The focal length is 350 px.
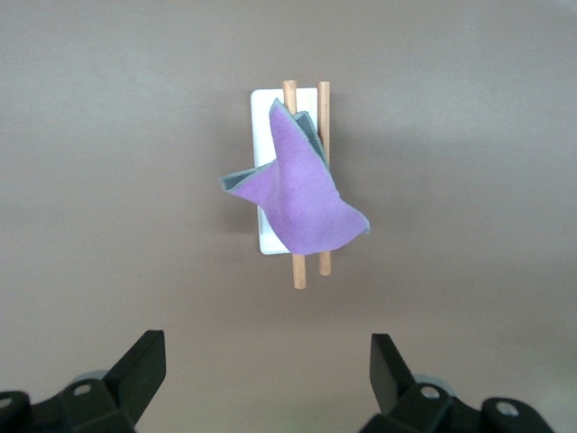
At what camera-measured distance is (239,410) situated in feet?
2.050

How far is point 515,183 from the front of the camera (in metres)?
0.584

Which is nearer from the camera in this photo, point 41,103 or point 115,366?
point 115,366

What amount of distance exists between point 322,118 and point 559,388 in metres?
0.783

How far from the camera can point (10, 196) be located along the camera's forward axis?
47.1cm

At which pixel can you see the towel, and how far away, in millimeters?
[302, 193], 393 millimeters

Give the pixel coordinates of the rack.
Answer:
[262,242]

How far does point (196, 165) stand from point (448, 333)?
53.9cm

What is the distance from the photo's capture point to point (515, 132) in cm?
55.8

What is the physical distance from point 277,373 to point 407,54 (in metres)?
0.557

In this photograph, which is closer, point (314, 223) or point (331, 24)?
point (314, 223)

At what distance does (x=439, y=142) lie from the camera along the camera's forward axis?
0.544 meters

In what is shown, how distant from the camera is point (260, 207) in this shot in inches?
20.78

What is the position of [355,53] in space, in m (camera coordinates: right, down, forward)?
(0.090, -0.234, 0.489)

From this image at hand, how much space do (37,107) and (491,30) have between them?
0.639 meters

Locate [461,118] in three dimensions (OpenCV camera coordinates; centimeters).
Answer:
(26.3, -15.8, 53.9)

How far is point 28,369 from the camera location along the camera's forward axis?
0.542m

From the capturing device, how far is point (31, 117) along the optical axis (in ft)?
1.474
